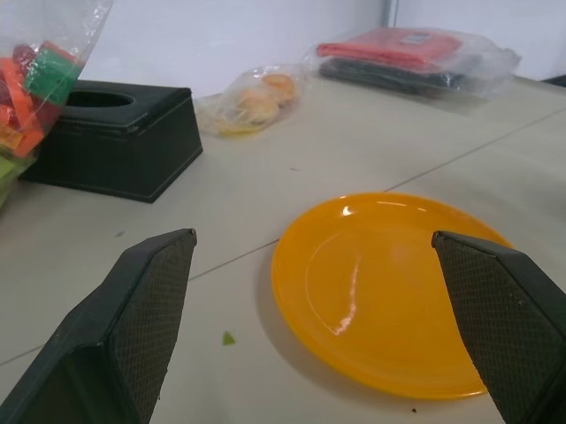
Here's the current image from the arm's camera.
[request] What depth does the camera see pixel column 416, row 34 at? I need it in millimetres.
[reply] 722 mm from the camera.
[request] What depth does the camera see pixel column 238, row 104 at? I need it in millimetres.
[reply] 538 mm from the camera.
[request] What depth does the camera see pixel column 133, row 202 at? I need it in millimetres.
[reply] 395 mm from the camera.
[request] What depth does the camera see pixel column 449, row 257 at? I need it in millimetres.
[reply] 95 mm from the camera.
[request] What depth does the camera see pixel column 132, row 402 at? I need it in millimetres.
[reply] 62 mm from the camera.
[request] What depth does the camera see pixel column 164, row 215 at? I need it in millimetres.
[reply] 371 mm from the camera.
